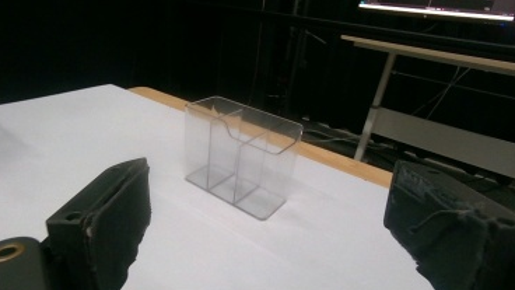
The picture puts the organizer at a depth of 33.1 centimetres.
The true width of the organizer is 13.3 centimetres.
